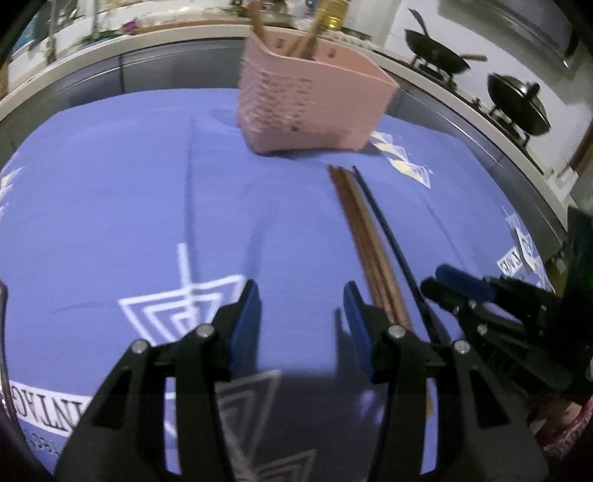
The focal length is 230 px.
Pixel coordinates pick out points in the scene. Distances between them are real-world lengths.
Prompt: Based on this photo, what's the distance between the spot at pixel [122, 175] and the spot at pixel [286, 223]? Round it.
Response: roughly 0.16 meters

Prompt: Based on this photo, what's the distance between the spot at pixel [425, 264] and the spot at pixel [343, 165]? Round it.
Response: roughly 0.14 meters

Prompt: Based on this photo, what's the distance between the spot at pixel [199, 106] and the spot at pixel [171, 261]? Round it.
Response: roughly 0.24 meters

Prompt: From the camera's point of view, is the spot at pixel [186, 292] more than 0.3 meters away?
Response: no

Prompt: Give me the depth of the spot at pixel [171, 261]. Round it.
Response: roughly 0.13 meters

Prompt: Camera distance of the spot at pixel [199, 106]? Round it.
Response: roughly 0.26 meters

